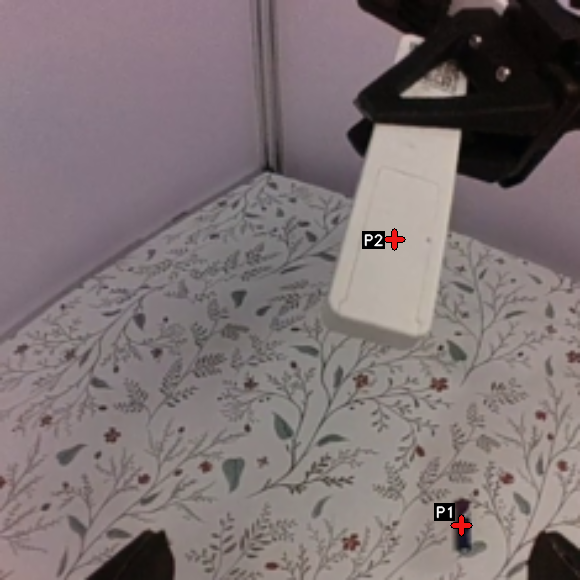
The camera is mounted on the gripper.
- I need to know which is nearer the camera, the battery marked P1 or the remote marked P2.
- the remote
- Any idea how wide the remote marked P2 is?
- about 3.4 centimeters
